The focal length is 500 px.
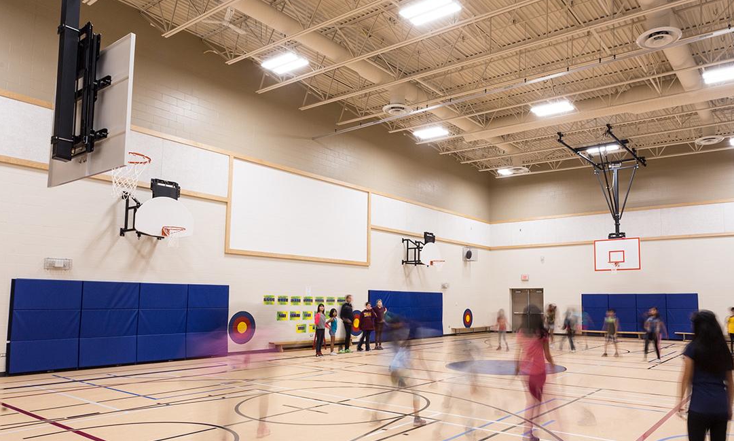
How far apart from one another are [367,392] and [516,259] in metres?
17.8

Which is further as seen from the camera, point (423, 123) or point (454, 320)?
point (454, 320)

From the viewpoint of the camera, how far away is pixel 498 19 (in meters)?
13.0

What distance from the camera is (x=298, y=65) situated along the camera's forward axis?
559 inches

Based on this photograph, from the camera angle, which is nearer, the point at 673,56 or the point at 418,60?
the point at 673,56

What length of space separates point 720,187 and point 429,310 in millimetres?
13403

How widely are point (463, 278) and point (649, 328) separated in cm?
1072

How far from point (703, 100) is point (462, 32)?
7604mm

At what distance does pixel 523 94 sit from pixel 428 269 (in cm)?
855

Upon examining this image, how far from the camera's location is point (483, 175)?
87.0 feet

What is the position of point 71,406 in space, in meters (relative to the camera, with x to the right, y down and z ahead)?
(-4.50, 2.89, 8.19)

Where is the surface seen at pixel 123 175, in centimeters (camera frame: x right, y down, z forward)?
(-586, -105, 1325)

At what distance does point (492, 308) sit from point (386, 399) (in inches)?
729

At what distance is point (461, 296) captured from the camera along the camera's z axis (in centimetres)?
2364

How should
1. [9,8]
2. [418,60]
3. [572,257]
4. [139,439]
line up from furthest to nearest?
[572,257]
[418,60]
[9,8]
[139,439]

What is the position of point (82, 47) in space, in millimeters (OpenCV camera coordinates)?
(-3575, -2176, 7111)

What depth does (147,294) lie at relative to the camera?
1363 centimetres

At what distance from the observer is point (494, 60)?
15.3m

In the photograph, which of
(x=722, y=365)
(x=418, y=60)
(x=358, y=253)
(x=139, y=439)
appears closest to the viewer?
(x=722, y=365)

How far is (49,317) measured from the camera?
12.1 meters

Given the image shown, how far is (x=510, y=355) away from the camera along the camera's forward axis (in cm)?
1495

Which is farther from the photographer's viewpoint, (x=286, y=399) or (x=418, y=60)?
(x=418, y=60)

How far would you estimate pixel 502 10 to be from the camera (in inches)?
431
